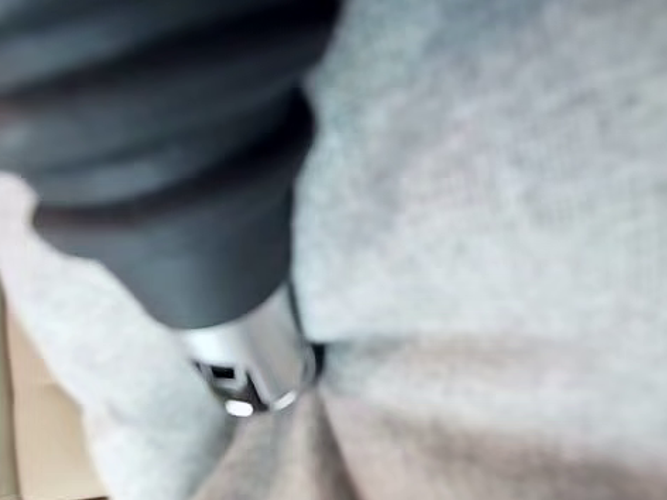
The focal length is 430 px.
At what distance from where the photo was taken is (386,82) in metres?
0.065

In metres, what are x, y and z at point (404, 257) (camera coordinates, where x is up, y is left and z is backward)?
(-0.001, -0.012, -0.072)

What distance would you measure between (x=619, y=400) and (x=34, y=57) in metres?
0.091

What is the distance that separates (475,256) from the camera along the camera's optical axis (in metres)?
0.069

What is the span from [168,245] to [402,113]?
0.131ft

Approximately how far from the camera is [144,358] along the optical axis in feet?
0.295

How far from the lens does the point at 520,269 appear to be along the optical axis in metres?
0.067

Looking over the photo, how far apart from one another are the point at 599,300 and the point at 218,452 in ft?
0.260

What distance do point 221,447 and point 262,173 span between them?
0.064 m

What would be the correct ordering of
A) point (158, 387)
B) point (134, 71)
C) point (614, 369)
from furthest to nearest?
1. point (158, 387)
2. point (614, 369)
3. point (134, 71)

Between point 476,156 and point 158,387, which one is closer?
point 476,156

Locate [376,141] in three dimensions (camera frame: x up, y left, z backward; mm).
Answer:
(17, -7, -69)

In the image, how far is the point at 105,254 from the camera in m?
0.058

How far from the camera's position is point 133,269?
0.060m

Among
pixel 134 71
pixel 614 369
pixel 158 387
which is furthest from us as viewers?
pixel 158 387

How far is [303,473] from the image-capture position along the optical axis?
0.263 feet

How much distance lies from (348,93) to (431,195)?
0.067 feet

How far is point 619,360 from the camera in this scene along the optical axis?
2.65 inches

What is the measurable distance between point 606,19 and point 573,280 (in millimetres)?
34

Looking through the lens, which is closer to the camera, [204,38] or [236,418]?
[204,38]

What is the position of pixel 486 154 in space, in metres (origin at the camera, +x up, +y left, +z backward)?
(0.014, -0.022, -0.064)

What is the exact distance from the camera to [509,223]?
6.5cm

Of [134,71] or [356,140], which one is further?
[356,140]
